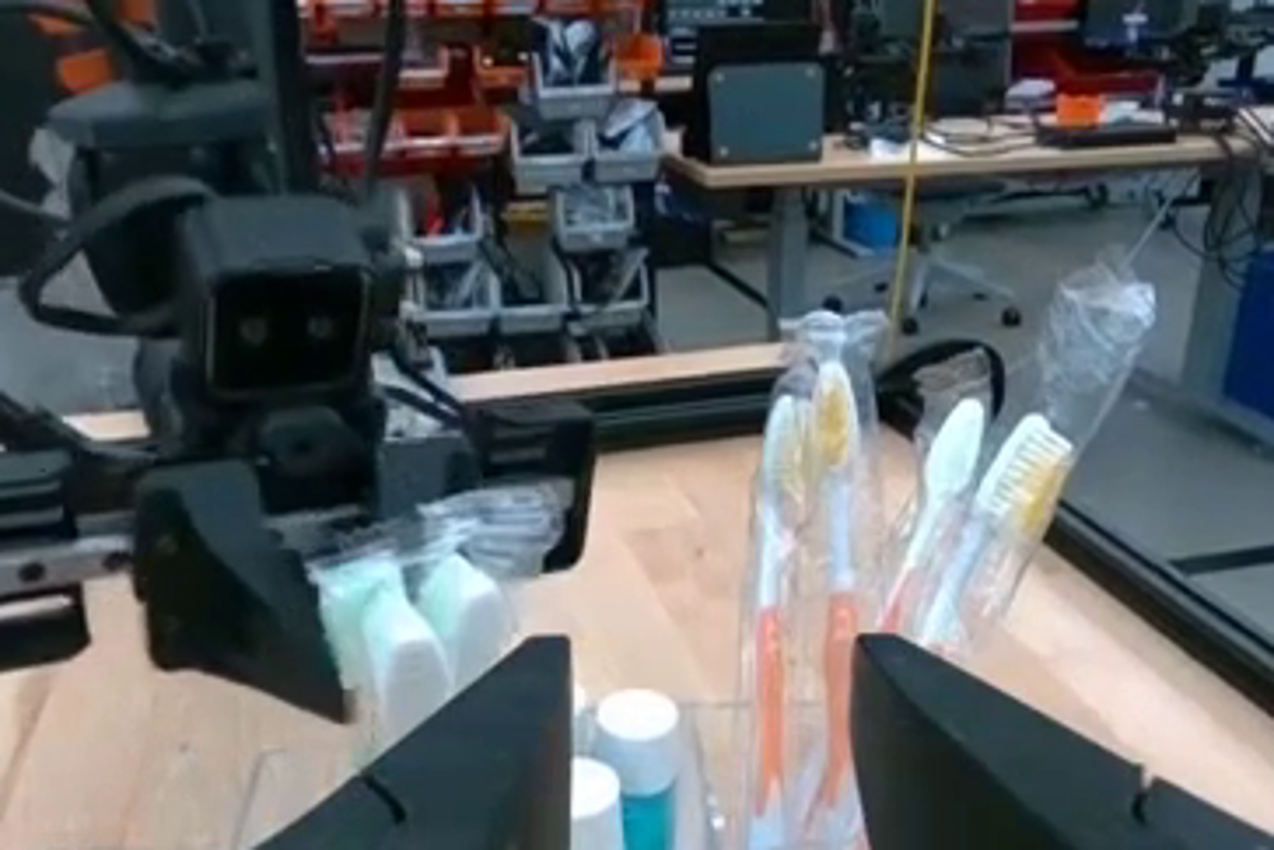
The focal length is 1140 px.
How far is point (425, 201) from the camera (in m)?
2.35
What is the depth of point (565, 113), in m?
2.27
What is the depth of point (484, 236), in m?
2.38
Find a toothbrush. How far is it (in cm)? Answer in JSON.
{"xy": [957, 449], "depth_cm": 33.2}
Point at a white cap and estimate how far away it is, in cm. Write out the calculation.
Location: (638, 718)
Opposite edges: (637, 690), (637, 795)
Span in the image = 795 - 690 = 105 px
Actual span ≈ 2.9 cm
Distance = focal length × actual span / span in the image = 1140 × 2.9 / 105 = 31.5 cm
